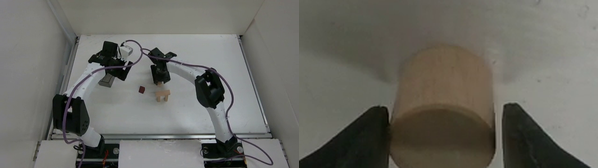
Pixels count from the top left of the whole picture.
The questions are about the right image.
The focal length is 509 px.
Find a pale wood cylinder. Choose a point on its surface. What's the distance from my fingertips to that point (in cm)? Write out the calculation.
Where the fingertips would meet: at (445, 115), depth ≈ 14.9 cm
Pale wood cylinder: at (444, 130), depth ≈ 13.4 cm
Ahead = object depth - fingertip depth = 13.4 - 14.9 = -1.5 cm
Right of the fingertips ≈ 0.0 cm
Down from the fingertips ≈ 0.2 cm
Straight-line distance = sqrt(ahead^2 + right^2 + down^2) = sqrt((-1.5)^2 + 0.0^2 + 0.2^2) = 1.5 cm
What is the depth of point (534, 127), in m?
0.120
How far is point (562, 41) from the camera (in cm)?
15.2
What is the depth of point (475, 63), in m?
0.151
